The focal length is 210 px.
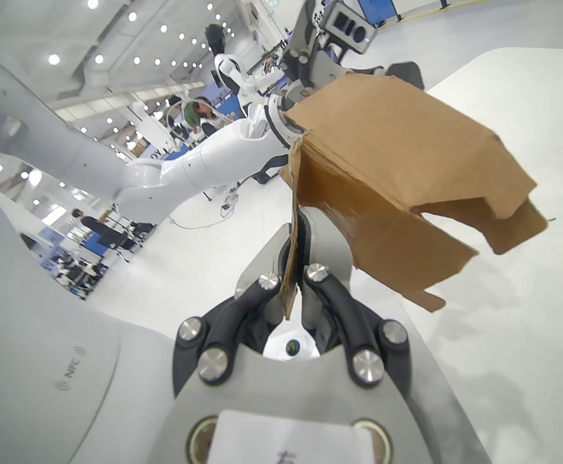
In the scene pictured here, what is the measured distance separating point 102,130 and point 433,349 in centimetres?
708.5

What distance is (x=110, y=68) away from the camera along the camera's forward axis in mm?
4479

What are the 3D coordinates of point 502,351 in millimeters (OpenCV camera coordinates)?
(218, 137, 190)

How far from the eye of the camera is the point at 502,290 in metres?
0.22

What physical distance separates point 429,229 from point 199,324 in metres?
0.11

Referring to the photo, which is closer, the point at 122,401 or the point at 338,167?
the point at 338,167

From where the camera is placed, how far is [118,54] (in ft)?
14.30

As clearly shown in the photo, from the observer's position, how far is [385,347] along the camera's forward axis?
2.43 inches

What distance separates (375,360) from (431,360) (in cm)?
25.2

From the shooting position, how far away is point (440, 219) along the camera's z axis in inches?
12.73

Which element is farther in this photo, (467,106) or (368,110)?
(467,106)

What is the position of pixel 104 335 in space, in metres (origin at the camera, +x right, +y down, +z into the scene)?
(-0.188, 0.124, 0.203)

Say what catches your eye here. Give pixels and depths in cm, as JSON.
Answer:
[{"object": "carton", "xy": [396, 145], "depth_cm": 11.4}]

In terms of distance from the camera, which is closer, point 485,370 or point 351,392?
point 351,392

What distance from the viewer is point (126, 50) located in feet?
14.54

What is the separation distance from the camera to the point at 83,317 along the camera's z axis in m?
0.20

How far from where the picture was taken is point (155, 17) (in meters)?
4.31

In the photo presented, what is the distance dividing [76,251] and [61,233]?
19.06 inches
